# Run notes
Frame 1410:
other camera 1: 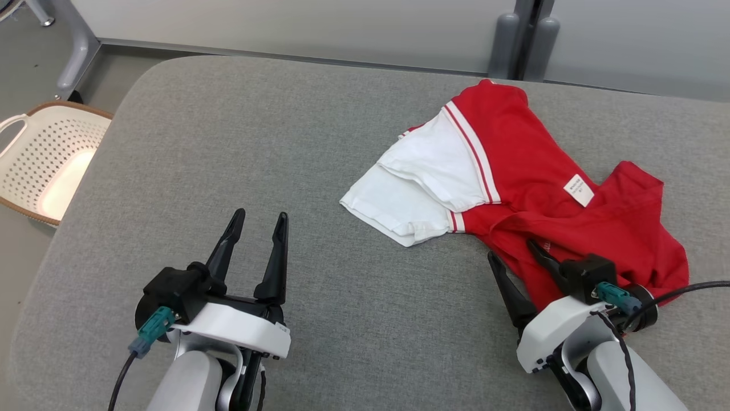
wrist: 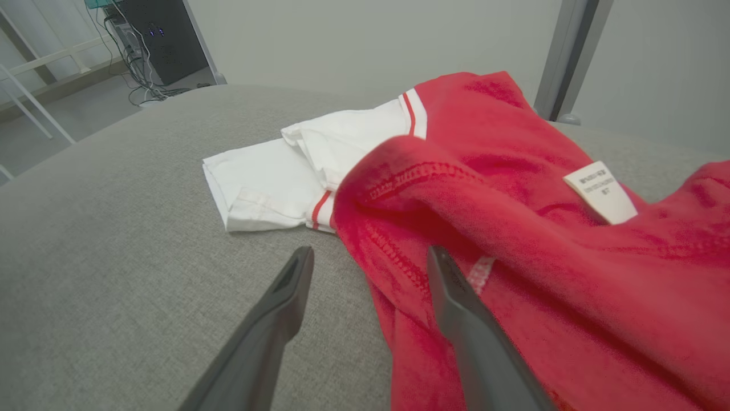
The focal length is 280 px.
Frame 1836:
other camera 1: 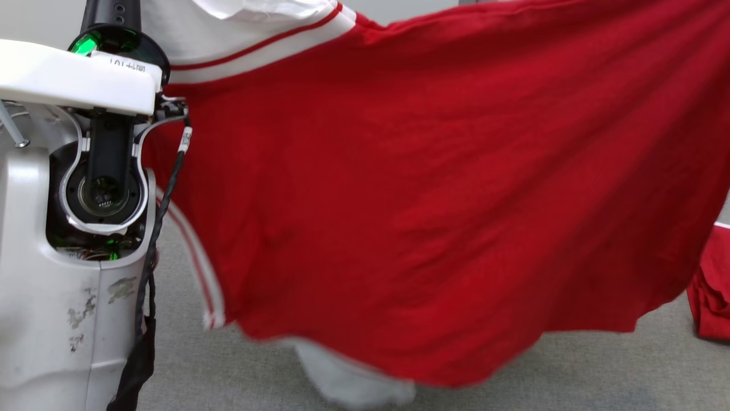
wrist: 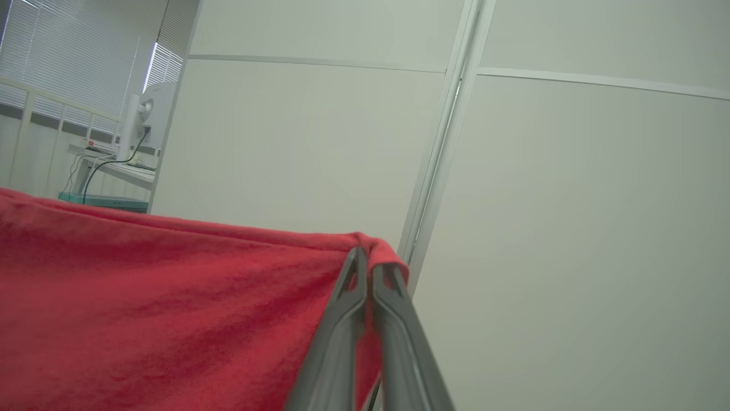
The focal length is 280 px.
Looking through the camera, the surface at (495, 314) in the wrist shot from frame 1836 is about 62 centimeters away.
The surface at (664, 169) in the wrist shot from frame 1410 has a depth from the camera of 18 centimeters.
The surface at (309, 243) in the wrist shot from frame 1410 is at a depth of 16 centimeters.
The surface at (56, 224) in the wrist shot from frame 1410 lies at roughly 22 centimeters from the camera.
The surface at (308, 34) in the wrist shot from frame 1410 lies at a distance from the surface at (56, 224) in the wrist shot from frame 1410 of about 65 centimeters.
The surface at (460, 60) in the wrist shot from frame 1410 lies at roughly 54 centimeters from the camera.
